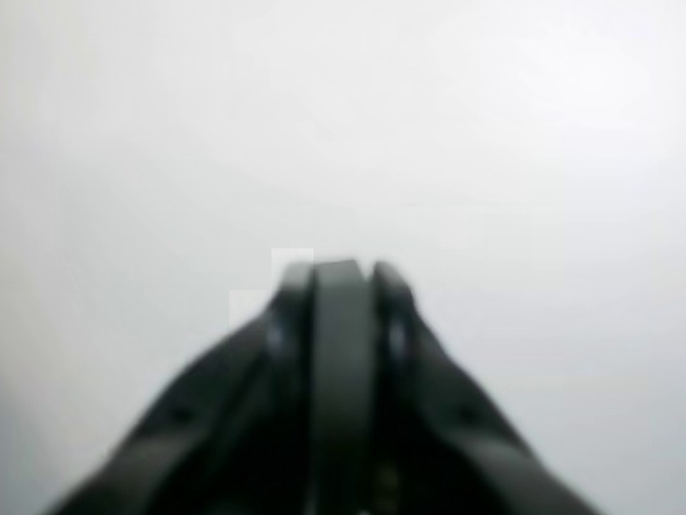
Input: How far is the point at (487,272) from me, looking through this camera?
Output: about 25.7 cm
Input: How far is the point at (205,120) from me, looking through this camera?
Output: about 34.2 cm
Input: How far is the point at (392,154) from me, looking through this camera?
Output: about 28.6 cm
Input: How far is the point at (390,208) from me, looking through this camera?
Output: about 28.2 cm
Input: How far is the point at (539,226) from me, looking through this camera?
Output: about 25.0 cm
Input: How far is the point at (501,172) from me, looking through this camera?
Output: about 26.1 cm
